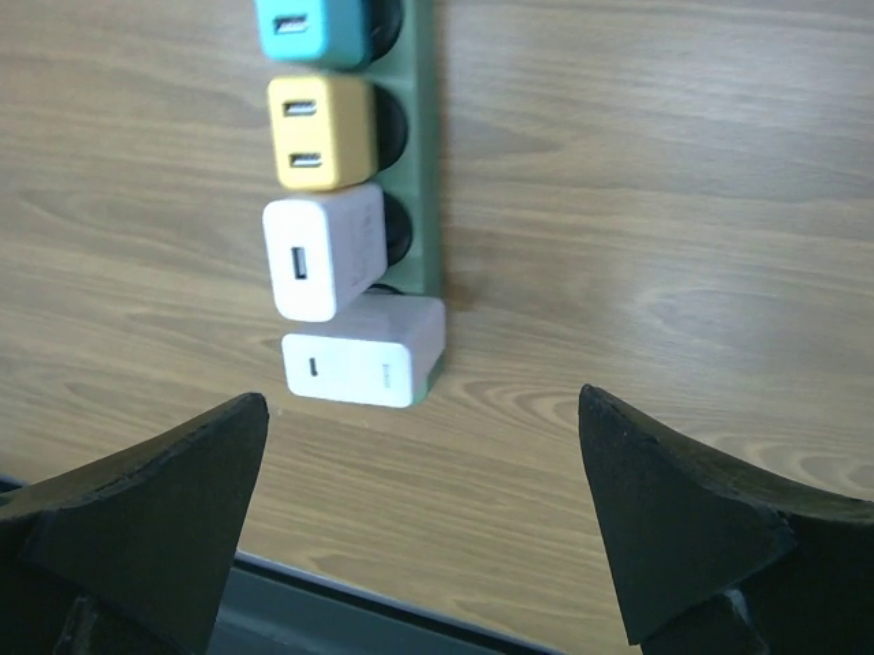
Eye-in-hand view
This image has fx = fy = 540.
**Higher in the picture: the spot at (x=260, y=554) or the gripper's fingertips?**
In the picture, the gripper's fingertips appear higher than the spot at (x=260, y=554).

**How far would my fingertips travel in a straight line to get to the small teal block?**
I'd put it at 129 millimetres.

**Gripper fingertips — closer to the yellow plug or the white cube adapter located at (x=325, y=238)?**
The closer one is the white cube adapter.

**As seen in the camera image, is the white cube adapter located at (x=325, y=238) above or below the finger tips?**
In the camera image, the white cube adapter located at (x=325, y=238) is above the finger tips.

